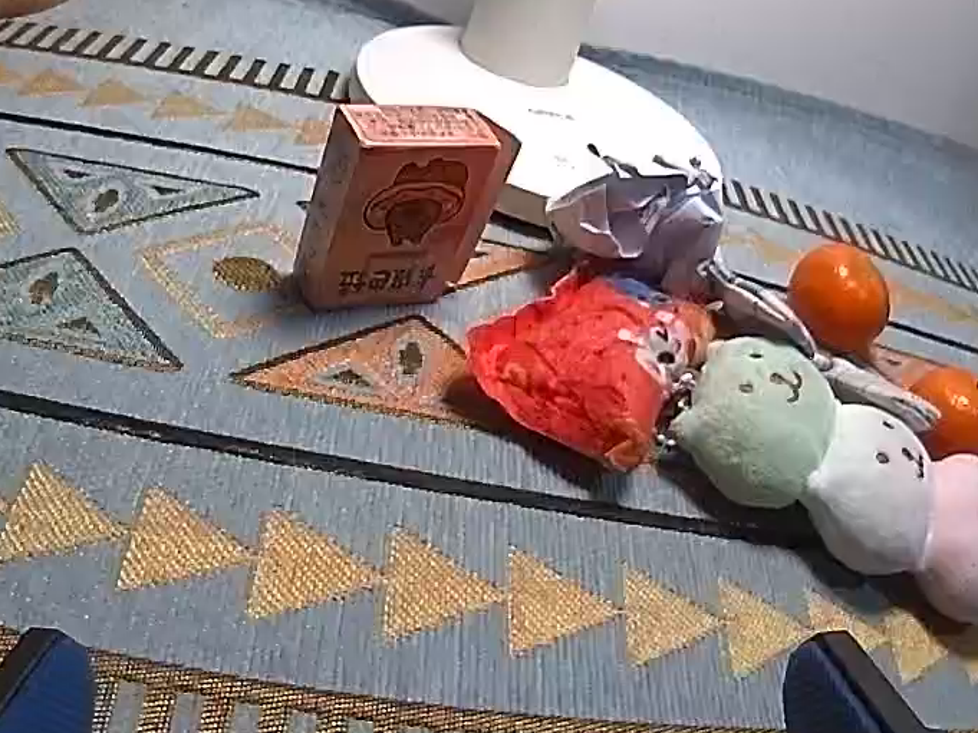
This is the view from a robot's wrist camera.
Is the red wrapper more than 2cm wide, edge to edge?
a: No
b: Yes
b
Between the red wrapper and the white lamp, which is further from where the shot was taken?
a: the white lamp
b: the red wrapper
a
